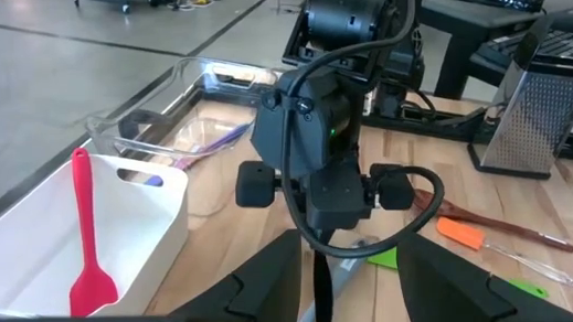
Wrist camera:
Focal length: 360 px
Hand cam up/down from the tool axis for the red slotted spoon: Down
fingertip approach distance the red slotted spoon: 6.9 inches
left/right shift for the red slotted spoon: Left by 8.7 inches
